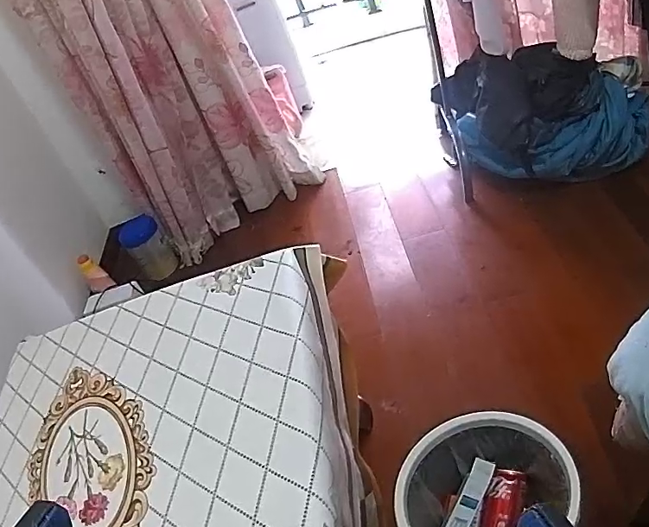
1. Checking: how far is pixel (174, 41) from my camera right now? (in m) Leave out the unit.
1.37
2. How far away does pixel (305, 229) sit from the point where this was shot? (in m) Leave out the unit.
1.63
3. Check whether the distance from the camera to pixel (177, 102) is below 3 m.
yes
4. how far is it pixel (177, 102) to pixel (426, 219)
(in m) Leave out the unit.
0.79
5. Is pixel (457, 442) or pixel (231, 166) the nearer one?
pixel (457, 442)
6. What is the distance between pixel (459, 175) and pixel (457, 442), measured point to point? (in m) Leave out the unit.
1.06
